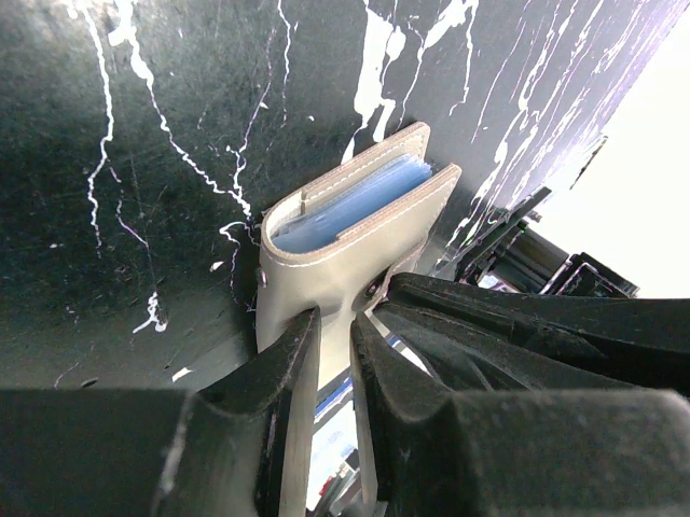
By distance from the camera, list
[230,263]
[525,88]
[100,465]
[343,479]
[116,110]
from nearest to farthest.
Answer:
[100,465] → [116,110] → [230,263] → [525,88] → [343,479]

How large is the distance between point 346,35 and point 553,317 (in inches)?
4.33

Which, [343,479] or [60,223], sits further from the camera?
[343,479]

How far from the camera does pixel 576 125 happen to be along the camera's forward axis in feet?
1.249

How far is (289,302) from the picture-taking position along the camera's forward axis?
0.123m

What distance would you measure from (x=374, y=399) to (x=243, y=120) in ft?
0.196

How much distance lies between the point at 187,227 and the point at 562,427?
0.268 feet

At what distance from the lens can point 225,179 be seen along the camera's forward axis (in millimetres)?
93

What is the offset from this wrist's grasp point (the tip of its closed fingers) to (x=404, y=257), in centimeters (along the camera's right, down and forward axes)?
(2.7, -2.0, 1.0)

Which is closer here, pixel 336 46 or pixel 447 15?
pixel 336 46

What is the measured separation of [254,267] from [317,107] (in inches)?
1.93

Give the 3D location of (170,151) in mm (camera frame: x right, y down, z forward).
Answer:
(-31, -20, 78)

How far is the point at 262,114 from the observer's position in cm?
8.9

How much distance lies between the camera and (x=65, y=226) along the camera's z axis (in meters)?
0.071

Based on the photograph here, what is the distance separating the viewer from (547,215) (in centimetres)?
69.3

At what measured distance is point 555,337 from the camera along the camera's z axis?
0.146 m

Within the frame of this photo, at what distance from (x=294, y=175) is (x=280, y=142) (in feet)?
0.043

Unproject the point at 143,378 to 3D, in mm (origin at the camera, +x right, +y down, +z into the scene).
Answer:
(-54, 33, 117)

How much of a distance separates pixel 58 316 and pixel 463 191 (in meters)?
0.205

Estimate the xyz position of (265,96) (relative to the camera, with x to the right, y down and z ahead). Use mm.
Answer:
(-15, -34, 87)

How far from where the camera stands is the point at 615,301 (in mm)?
139

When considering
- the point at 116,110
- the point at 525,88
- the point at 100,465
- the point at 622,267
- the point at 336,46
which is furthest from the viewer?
the point at 622,267

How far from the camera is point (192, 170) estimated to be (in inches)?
3.32

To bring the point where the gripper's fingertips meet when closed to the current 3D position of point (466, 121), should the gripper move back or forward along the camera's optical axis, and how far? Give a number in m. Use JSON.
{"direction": "forward", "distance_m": 0.027}

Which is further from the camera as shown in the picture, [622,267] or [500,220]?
[622,267]

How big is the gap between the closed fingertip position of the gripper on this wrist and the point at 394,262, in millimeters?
30

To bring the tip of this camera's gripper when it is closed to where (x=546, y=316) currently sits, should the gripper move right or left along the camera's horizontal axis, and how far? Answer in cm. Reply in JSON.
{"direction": "right", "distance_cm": 7.2}
